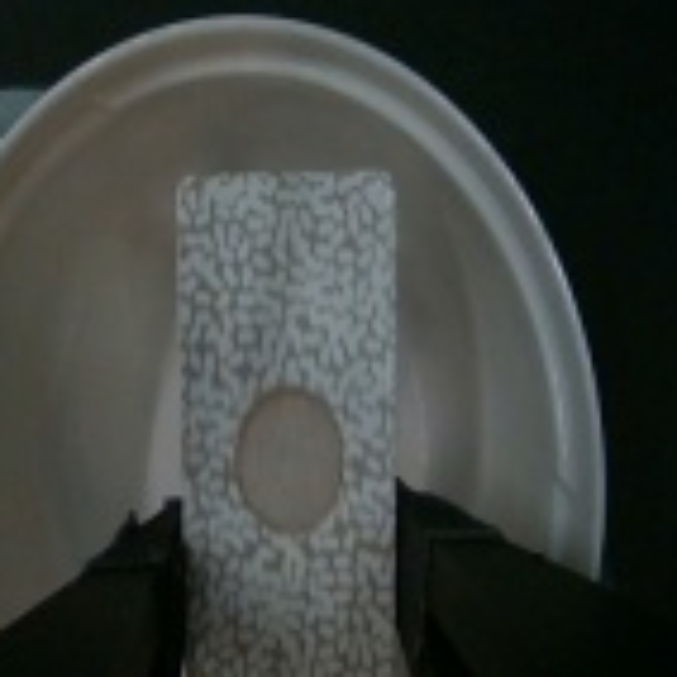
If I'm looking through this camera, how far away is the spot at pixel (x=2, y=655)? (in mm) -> 83 millimetres
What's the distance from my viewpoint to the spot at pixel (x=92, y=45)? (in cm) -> 15.5 centimetres
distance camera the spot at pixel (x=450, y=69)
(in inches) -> 6.3 inches
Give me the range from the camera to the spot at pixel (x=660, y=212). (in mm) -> 162 millimetres
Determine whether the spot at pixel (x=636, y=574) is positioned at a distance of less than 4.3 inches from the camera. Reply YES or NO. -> NO
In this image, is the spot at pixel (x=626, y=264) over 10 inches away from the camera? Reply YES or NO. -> NO
